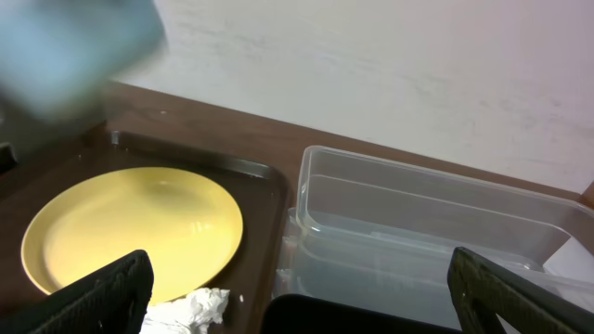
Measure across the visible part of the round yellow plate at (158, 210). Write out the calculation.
Real size ≈ 18.4 cm
Edges: (30, 223), (239, 243)
Apparent size = √((239 - 30)² + (243 - 223)²) = 210 px
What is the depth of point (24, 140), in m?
0.347
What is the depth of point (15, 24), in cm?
16.2
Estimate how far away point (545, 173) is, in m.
0.598
